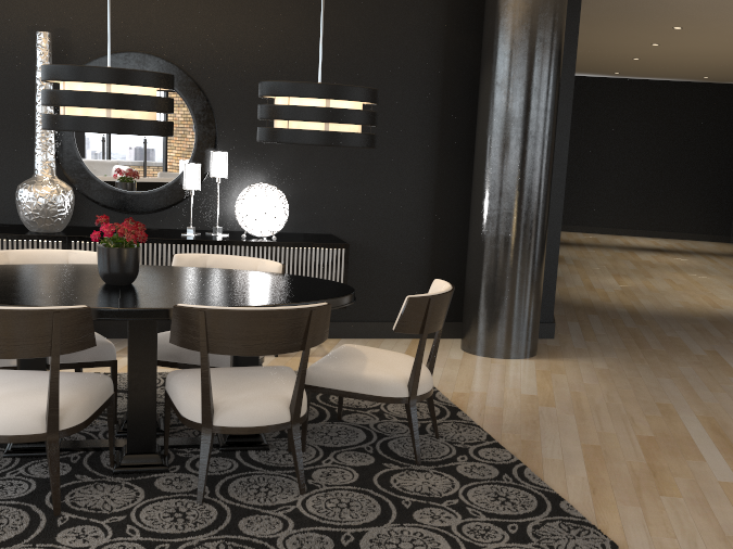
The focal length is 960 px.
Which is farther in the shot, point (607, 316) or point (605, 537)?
point (607, 316)

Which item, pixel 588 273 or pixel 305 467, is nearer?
pixel 305 467

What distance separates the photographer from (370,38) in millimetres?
6776

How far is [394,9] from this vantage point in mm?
6780

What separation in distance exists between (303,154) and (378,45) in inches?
36.6

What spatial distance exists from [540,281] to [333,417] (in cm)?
229

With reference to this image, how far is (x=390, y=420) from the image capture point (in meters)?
4.97

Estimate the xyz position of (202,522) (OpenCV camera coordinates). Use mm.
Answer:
(-610, 925, 3558)

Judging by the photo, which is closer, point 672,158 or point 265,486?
point 265,486

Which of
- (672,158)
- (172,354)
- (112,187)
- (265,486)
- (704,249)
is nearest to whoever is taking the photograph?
(265,486)

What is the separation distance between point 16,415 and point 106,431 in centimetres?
105

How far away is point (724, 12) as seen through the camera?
8.50 metres

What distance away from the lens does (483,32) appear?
657cm

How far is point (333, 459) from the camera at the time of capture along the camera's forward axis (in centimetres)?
432

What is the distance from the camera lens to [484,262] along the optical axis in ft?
21.7

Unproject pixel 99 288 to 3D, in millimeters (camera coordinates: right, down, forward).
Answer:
(-1132, 60, 4117)

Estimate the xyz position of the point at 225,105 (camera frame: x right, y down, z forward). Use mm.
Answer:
(-956, -1143, 6615)

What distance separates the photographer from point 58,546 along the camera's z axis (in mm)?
3307

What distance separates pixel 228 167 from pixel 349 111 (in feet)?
8.87

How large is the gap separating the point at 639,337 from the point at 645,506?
3.84 m

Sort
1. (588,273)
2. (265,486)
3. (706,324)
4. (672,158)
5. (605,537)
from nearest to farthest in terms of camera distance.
(605,537)
(265,486)
(706,324)
(588,273)
(672,158)

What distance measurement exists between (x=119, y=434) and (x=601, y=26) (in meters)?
7.38

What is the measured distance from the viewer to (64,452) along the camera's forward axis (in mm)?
4250
